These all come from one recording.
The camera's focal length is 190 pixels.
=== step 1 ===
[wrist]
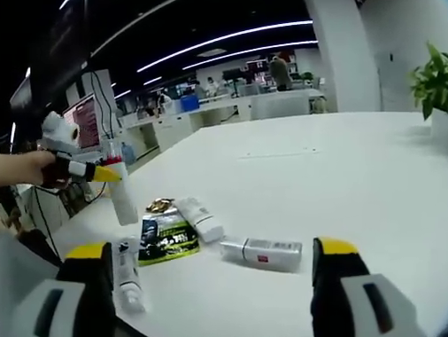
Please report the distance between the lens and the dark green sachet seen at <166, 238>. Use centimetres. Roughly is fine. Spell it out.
Thirty-three centimetres
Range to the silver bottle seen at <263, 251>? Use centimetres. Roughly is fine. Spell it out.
Twenty-four centimetres
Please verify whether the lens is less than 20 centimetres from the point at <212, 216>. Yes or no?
No
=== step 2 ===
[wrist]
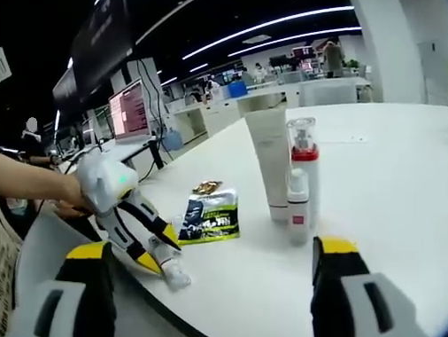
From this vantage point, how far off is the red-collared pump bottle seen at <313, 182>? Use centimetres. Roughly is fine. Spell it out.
Twenty-three centimetres
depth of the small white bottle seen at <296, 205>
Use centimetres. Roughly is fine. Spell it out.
Twenty-two centimetres
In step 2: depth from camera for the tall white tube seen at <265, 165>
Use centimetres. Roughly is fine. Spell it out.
Twenty-seven centimetres
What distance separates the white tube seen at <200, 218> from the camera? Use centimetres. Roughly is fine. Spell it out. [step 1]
Thirty-three centimetres
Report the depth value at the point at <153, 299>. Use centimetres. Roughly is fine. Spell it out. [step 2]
Twenty-one centimetres
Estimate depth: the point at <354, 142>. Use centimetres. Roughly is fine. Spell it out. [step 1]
Fifty-four centimetres
